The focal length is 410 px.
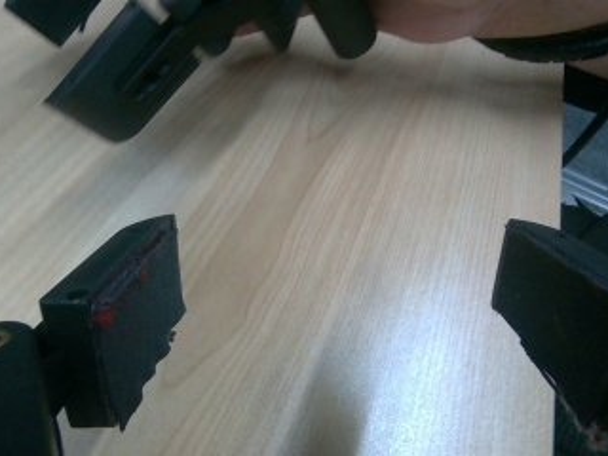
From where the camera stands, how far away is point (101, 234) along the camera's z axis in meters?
0.159

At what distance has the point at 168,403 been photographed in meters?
0.129

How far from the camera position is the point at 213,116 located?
0.206m

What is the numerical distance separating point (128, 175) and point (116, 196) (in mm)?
12

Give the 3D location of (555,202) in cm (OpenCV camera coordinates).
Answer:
(12.7, -1.3, 20.8)

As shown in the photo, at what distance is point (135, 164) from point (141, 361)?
0.124 metres

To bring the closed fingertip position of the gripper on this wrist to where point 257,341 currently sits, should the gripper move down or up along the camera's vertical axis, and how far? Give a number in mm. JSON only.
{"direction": "down", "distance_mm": 32}

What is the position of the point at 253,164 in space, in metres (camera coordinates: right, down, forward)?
(-0.023, -0.030, 0.192)

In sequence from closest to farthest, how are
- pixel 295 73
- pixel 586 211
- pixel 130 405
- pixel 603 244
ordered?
pixel 130 405 < pixel 295 73 < pixel 603 244 < pixel 586 211

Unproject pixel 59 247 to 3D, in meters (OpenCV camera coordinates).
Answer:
(-0.092, 0.007, 0.153)

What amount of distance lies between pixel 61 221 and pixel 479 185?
0.190 metres

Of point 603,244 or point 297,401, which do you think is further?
point 603,244

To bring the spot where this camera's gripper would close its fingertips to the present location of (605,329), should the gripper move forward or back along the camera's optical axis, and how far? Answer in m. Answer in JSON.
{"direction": "back", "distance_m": 0.046}

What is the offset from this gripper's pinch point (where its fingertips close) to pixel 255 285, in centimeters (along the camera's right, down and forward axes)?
(-2.7, 1.4, 4.4)

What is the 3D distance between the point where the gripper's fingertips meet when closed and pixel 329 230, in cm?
6.4

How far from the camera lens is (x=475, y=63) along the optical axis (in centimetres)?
26.9

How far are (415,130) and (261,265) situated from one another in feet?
0.392

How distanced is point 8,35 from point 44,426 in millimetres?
247

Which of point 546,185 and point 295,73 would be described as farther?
point 295,73

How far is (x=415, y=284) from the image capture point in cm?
16.8

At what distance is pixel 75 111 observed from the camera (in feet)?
0.380

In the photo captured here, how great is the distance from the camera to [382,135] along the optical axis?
0.217 meters

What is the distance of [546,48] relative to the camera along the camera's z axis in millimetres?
201

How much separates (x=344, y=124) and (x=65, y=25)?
0.135 metres

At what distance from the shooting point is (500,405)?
144mm

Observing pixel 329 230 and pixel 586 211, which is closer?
pixel 329 230

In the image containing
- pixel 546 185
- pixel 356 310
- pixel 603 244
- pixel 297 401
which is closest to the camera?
pixel 297 401
